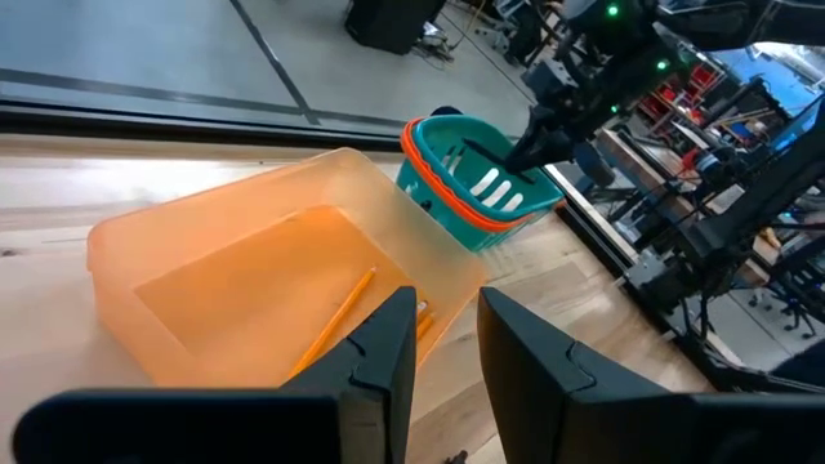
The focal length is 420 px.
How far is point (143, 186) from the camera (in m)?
0.337
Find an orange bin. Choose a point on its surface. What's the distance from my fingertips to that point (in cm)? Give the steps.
Where the fingertips would meet: at (453, 308), depth ≈ 11.0 cm
Orange bin: at (227, 268), depth ≈ 32.6 cm
Forward = object depth - fingertip depth = 32.6 - 11.0 = 21.6 cm
Right of the fingertips ≈ -15.7 cm
Down from the fingertips ≈ 0.7 cm
Distance = √(forward² + right² + down²) = √(21.6² + (-15.7)² + 0.7²) = 26.7 cm
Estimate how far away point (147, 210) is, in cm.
24.8
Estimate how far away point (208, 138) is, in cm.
40.8
